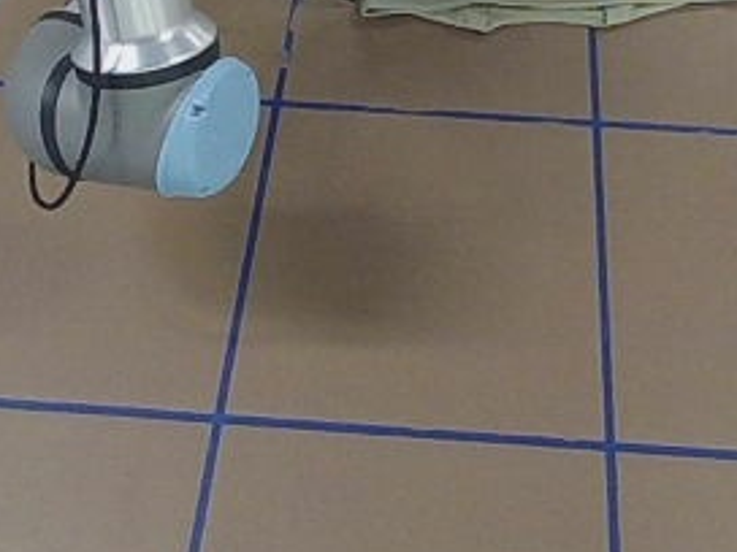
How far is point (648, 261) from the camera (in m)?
1.124
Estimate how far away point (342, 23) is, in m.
1.336
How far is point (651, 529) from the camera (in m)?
0.957
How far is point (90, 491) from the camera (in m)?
0.981
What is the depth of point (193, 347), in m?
1.065
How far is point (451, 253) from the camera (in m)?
1.128
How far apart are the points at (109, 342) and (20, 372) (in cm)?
9.5
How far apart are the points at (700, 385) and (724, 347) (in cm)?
5.5
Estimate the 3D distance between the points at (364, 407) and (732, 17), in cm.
72.3
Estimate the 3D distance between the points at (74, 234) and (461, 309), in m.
0.453
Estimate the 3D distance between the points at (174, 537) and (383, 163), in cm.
46.9
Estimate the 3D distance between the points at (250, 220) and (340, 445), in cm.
28.6
